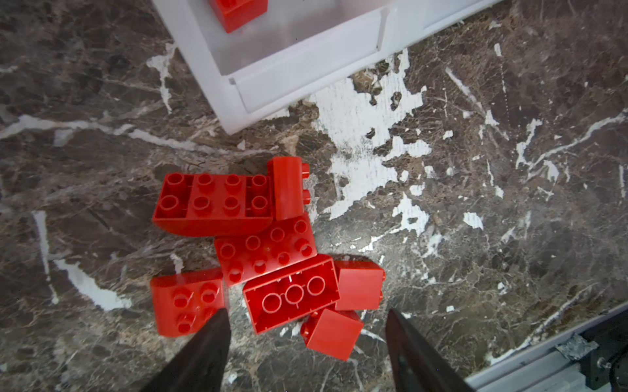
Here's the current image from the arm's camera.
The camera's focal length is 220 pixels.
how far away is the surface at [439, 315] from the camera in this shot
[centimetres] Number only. 21.2
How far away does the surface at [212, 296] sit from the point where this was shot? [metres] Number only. 0.139
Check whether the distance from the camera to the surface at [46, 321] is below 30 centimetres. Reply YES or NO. YES
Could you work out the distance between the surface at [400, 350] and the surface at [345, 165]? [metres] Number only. 0.119
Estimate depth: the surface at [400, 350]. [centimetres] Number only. 8.2
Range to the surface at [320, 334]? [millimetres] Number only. 166
